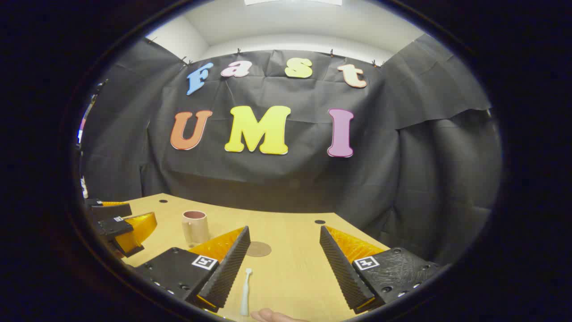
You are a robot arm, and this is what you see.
Tell me how far it is between the cup @ (x=194, y=227) and the round brown coaster @ (x=258, y=249). [cm]
Answer: 20.3 cm.
So is the cup @ (x=194, y=227) further from the camera than 60 cm, would you say?
Answer: No.
Which is more close to camera, the spot at pixel (x=267, y=91) or the round brown coaster @ (x=258, y=249)?
Answer: The round brown coaster @ (x=258, y=249).
Let me know the depth of the spot at pixel (x=322, y=253). [cm]
Answer: 34.7 cm.
Is the spot at pixel (x=319, y=180) at less than 170 cm from the camera?
Answer: Yes.
Estimate the camera's range to the spot at pixel (x=393, y=105). [cm]
Answer: 68.0 cm.
